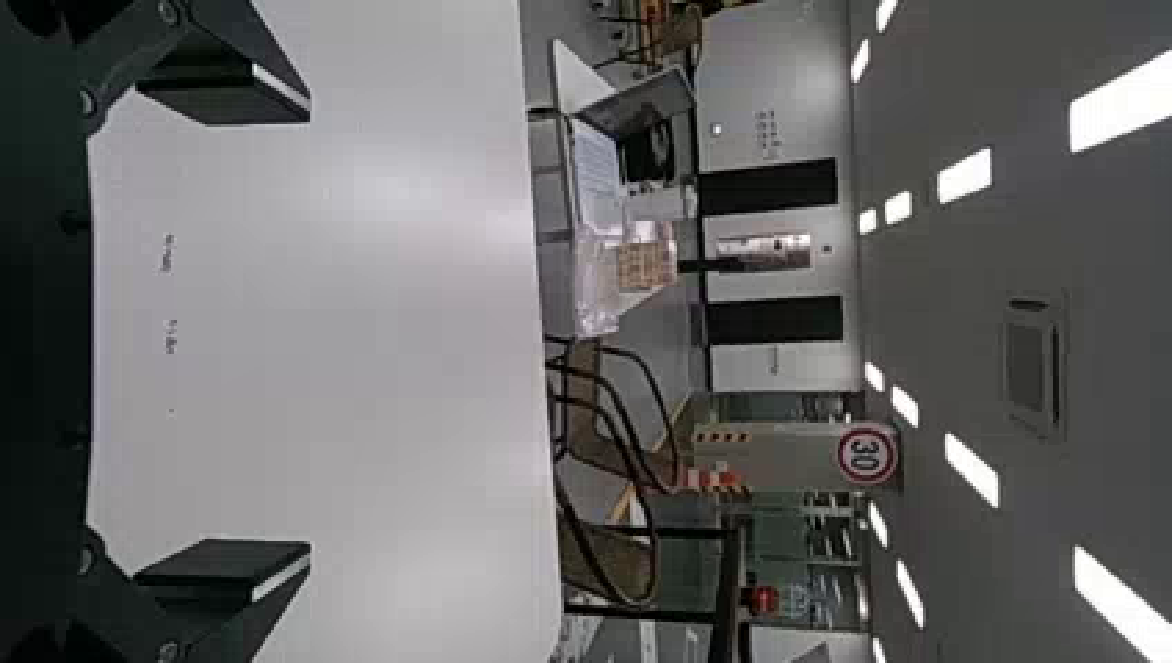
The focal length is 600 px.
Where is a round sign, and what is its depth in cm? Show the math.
Position in the image: (869, 454)
Opposite edges: (838, 457), (896, 457)
Size in pixels = 896 - 838 = 58 px
Physical size: about 42.3 cm
Depth = focal length * physical size / size in pixels = 600 * 42.3 / 58 = 437.6 cm
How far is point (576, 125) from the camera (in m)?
1.231
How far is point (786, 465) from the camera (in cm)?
782.1
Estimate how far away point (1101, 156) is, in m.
2.971
